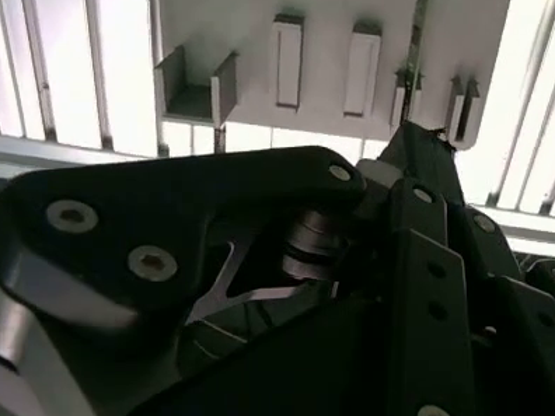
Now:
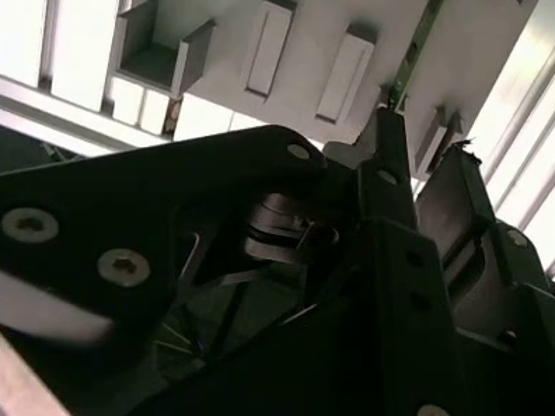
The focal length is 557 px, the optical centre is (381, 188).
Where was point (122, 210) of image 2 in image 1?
on the gripper
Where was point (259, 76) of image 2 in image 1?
[286, 90]
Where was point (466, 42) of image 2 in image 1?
[463, 13]
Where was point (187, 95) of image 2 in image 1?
[228, 123]
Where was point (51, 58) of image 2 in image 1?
[106, 119]
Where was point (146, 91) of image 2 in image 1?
[193, 128]
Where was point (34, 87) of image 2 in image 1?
[99, 149]
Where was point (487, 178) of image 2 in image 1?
[516, 134]
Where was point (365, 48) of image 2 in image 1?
[372, 41]
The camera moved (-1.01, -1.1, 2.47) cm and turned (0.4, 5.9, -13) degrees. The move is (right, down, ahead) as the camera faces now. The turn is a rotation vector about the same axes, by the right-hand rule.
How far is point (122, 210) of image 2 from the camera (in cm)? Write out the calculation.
Match in image 1: it moves with the camera, so can't triangulate
Depth by eye ≈ 7.7 cm
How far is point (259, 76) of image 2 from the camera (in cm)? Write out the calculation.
Match in image 1: (286, 90)
Lens distortion: small
Corrected for the turn = (286, 90) rotated by (-0.4, -5.9, 13) degrees = (251, 66)
Disparity in y = 66 − 76 = -10 px
Pixels from centre = 66 − 188 = -122 px
Depth = (focal length × move down − pixels from centre × move ahead) ÷ disparity = (557 × (-1.1) − (-122) × 2.47) ÷ (-10) = (-612.7 − (-301.34)) ÷ (-10) = -311.36 ÷ (-10) = 31.1 cm
